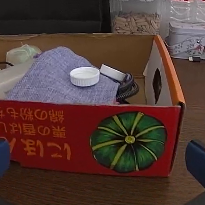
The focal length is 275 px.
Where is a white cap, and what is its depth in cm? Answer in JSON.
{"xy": [84, 77], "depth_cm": 26.5}
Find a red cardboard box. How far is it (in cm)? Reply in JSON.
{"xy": [32, 128], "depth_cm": 20.9}
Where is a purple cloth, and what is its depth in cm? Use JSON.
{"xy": [61, 76], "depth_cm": 27.3}
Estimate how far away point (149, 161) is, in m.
0.21
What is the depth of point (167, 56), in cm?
29.2
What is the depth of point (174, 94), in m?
0.21
